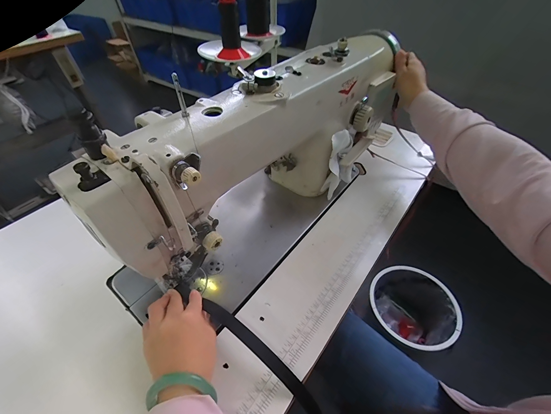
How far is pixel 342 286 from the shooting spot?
1.208 ft

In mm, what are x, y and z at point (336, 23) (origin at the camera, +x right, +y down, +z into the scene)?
(295, -887, 1235)

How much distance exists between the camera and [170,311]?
0.302 metres

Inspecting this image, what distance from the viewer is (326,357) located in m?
0.463

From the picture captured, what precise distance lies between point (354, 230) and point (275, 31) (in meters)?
0.524

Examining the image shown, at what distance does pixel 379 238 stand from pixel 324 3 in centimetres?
131.0

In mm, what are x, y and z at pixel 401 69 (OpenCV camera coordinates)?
(227, -247, 462)

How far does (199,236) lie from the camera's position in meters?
0.282

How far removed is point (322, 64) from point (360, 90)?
95 millimetres

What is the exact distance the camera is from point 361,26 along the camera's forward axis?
109.8cm

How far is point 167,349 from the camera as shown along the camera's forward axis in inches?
10.38

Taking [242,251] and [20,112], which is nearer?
[242,251]

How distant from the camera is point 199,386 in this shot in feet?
0.810

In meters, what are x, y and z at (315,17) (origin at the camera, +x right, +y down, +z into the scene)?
(0.209, -0.993, 1.339)

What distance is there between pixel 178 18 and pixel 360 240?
7.158ft

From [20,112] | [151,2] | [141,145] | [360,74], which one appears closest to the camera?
[141,145]

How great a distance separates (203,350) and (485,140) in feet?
1.447

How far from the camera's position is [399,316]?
94.6 centimetres

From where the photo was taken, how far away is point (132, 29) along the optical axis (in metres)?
2.183

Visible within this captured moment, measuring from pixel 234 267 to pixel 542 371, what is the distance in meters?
0.977

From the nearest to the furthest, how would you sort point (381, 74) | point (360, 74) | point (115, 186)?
point (115, 186)
point (360, 74)
point (381, 74)

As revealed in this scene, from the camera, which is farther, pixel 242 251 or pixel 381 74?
pixel 381 74

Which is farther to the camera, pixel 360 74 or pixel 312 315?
pixel 360 74
